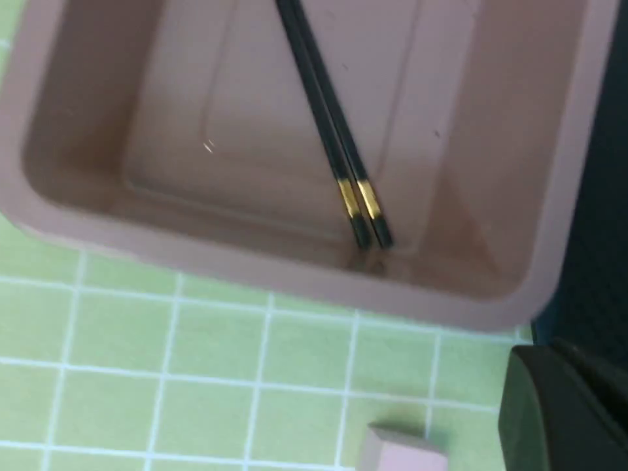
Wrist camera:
**Kindly provide the distance between point 63,304 and point 297,361.
a) 4.0 cm
b) 7.0 cm
c) 12.3 cm**
c

**Need the farther of point 63,304 and point 60,241 from the camera.
a) point 60,241
b) point 63,304**
b

**depth from camera for point 124,64
a) 28.5 cm
b) 69.1 cm
c) 107.7 cm
d) 44.4 cm**
a

**Camera distance of point 436,441?
a) 19.7 cm
b) 32.1 cm
c) 52.3 cm
d) 85.2 cm**
b

**Distance of point 295,216 from the lens?
a) 13.4 cm
b) 20.7 cm
c) 49.3 cm
d) 32.0 cm**
d

